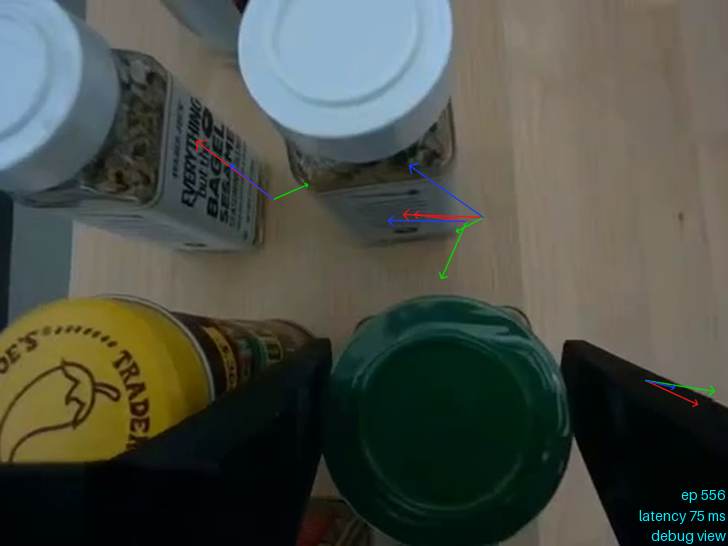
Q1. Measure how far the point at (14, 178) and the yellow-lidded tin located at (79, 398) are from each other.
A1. 5.3 cm.

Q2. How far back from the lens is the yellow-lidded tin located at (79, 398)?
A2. 9.4 cm.

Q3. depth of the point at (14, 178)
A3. 11.3 cm.

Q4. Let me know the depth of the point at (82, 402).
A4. 9.4 cm.

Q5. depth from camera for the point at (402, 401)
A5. 8.7 cm.

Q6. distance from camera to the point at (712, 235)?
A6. 31.4 cm.

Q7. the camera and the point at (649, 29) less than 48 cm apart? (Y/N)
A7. Y.

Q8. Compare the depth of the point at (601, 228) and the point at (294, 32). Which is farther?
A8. The point at (601, 228).

